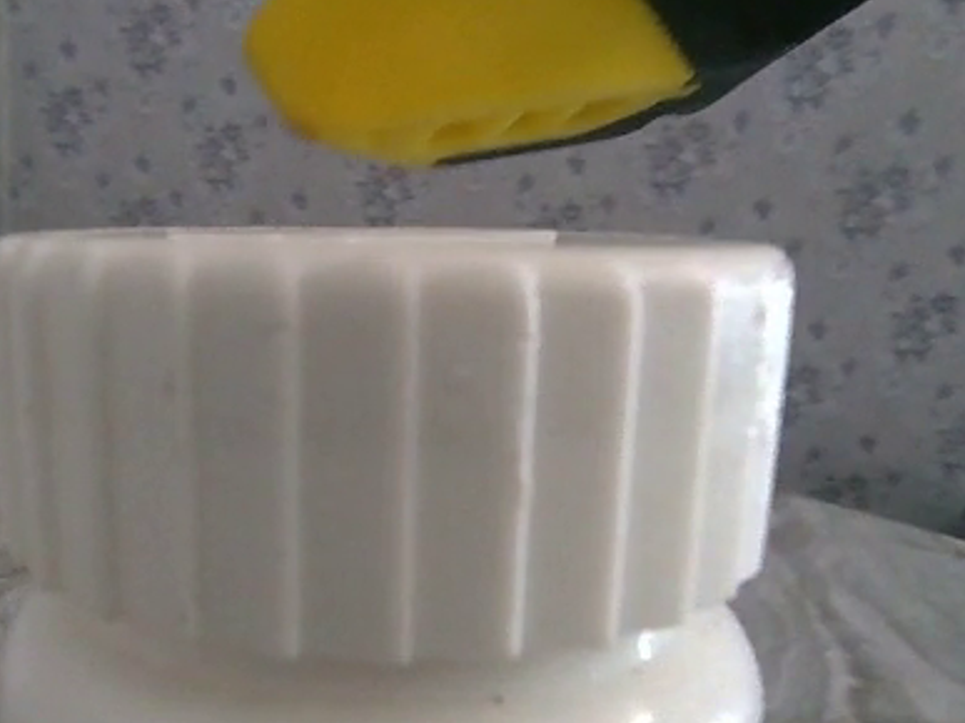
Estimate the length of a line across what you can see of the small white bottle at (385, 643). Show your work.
Real size ≈ 4.2 cm
Opposite edges: (8, 643), (746, 643)
Apparent size = 746 - 8 = 738 px
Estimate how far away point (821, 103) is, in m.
0.56
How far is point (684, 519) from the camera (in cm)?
4.3
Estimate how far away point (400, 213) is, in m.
0.65
